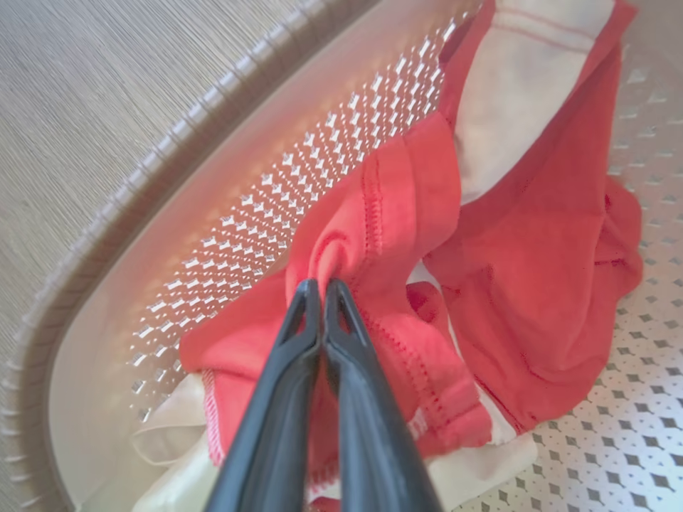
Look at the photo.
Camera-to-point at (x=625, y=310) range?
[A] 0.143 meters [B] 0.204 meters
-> [B] 0.204 meters
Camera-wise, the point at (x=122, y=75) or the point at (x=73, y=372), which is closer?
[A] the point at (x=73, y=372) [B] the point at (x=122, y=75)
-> [A] the point at (x=73, y=372)
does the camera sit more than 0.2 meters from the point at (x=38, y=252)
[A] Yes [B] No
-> [A] Yes
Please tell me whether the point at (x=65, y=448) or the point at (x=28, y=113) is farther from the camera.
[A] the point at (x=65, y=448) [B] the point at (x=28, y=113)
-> [B] the point at (x=28, y=113)
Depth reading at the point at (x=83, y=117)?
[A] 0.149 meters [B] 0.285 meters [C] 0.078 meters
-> [B] 0.285 meters
